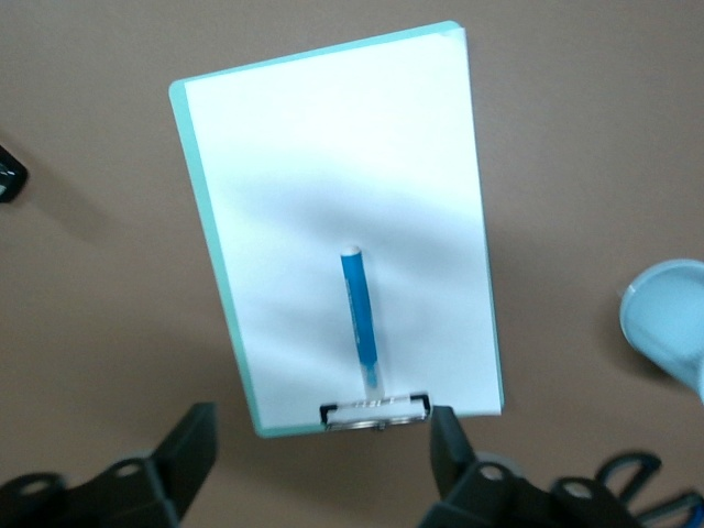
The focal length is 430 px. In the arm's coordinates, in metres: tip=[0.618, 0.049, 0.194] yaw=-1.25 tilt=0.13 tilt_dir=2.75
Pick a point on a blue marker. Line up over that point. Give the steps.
Blue marker: pixel (353, 268)
Where the gripper would land: (357, 293)
Offset right in the image: about -0.003 m
Offset up in the image: about 0.020 m
Image right, in the arm's axes = (cos(yaw), sin(yaw)) = (cos(-1.25), sin(-1.25)) = (0.315, -0.949)
Image up, in the arm's axes = (-sin(yaw), cos(yaw)) = (0.949, 0.315)
Move = offset right * image right + offset up * image up = -0.003 * (0.315, -0.949) + 0.020 * (0.949, 0.315) = (0.018, 0.009) m
Goal = tip + move = (0.618, 0.049) + (0.018, 0.009) = (0.636, 0.058) m
Distance to move = sqrt(0.018^2 + 0.009^2) = 0.02012 m
Already lined up (within 0.02 m)? 0.02012 >= 0.02, so no
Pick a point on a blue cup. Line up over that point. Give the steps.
Blue cup: pixel (663, 301)
Where the gripper would land: (357, 293)
Offset right in the image: about 0.216 m
Offset up in the image: about 0.004 m
Image right, in the arm's axes = (cos(yaw), sin(yaw)) = (cos(-1.25), sin(-1.25)) = (0.315, -0.949)
Image up, in the arm's axes = (-sin(yaw), cos(yaw)) = (0.949, 0.315)
Move = offset right * image right + offset up * image up = 0.216 * (0.315, -0.949) + 0.004 * (0.949, 0.315) = (0.072, -0.204) m
Goal = tip + move = (0.618, 0.049) + (0.072, -0.204) = (0.690, -0.155) m
Distance to move = sqrt(0.072^2 + (-0.204)^2) = 0.216 m
Already lined up (within 0.02 m)? 0.216 >= 0.02, so no
